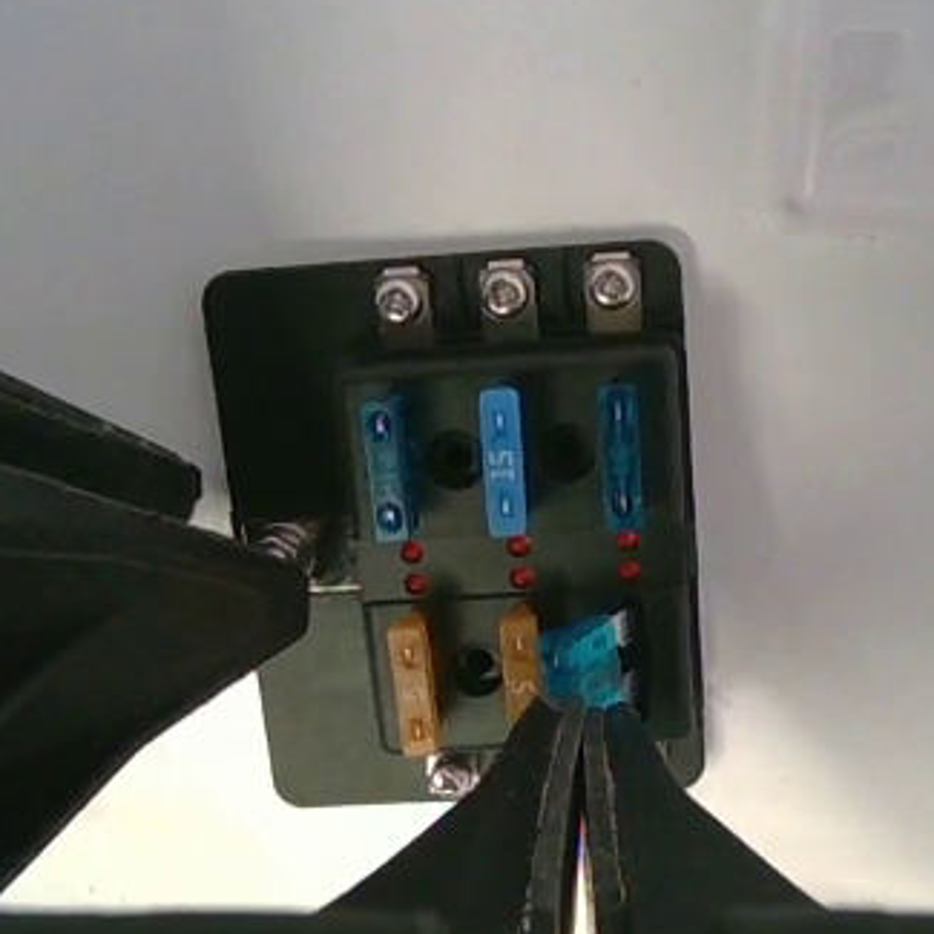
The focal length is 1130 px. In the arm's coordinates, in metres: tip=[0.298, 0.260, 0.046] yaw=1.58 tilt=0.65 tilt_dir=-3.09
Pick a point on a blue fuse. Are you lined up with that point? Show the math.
Blue fuse: pixel (501, 415)
Spot straight below the gripper: (569, 685)
Gap right in the picture ≈ -0.010 m
Gap up in the picture ≈ 0.039 m
Picture right, in the arm's axes = (cos(yaw), sin(yaw)) = (cos(1.58), sin(1.58)) = (-0.009, 1.000)
Picture up, in the arm's axes = (-sin(yaw), cos(yaw)) = (-1.000, -0.009)
Move = gap right * picture right + gap up * picture up = -0.010 * (-0.009, 1.000) + 0.039 * (-1.000, -0.009) = (-0.039, -0.010) m
Target = tip + move = (0.298, 0.260) + (-0.039, -0.010) = (0.259, 0.250) m
Distance to move = sqrt((-0.039)^2 + (-0.010)^2) = 0.040 m
Lined up (within 0.02 m)? 0.040 >= 0.02, so no
